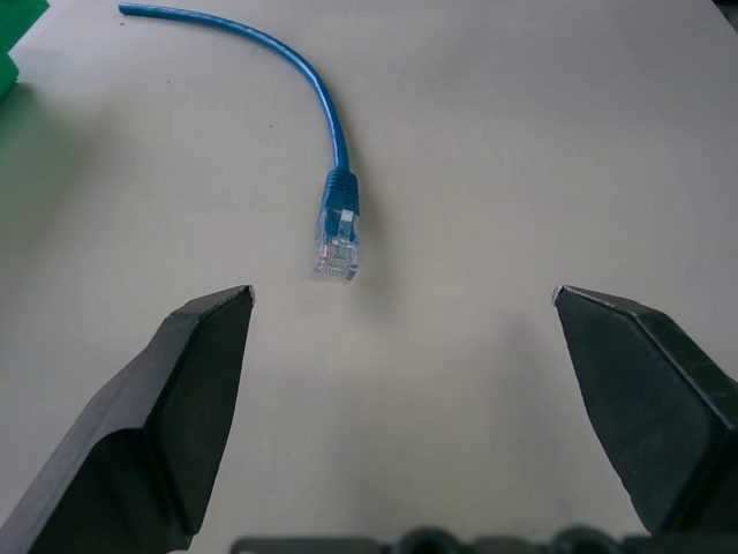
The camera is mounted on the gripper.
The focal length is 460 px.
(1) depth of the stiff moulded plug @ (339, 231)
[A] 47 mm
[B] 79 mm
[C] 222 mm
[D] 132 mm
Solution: D
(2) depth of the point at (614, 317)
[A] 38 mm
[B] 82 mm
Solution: B
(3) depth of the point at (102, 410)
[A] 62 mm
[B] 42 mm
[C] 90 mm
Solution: A
